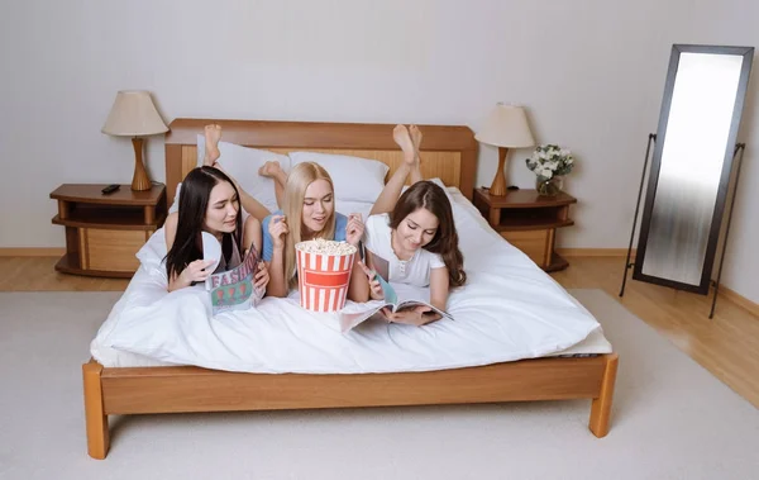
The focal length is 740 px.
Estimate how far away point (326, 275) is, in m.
2.199
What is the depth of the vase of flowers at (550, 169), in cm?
402.3
